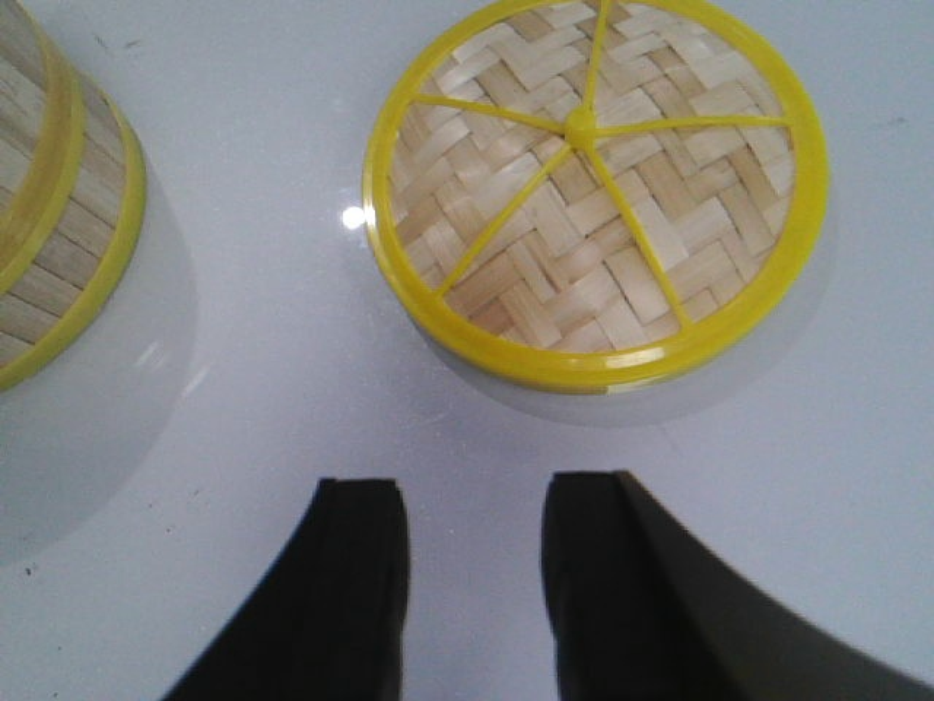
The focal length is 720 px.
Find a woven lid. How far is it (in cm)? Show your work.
Pixel: (594, 181)
Edges: (365, 195), (825, 195)
Span in the image = 825 - 365 = 460 px
True span ≈ 21.6 cm
Depth = focal length × true span / span in the image = 720 × 21.6 / 460 = 33.8 cm
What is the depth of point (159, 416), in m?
0.362
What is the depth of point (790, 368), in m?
0.323
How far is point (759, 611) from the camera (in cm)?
7.7
